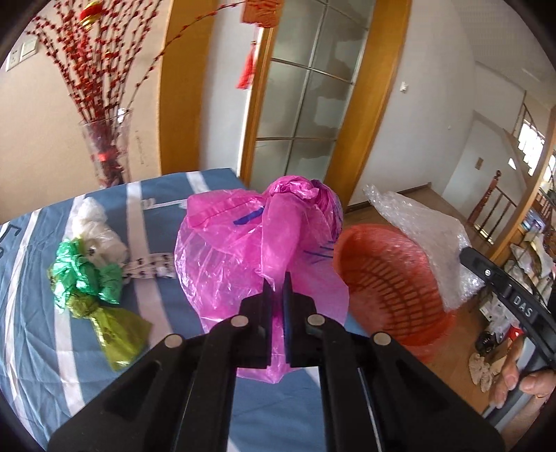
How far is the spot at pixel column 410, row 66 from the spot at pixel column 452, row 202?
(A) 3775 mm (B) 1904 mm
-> (A)
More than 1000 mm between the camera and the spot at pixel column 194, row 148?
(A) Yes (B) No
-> (B)
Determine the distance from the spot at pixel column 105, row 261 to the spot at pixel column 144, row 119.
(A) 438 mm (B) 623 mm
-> (B)
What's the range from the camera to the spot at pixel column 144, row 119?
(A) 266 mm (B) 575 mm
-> (B)
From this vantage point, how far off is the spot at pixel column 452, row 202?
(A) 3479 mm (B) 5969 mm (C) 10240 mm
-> (A)
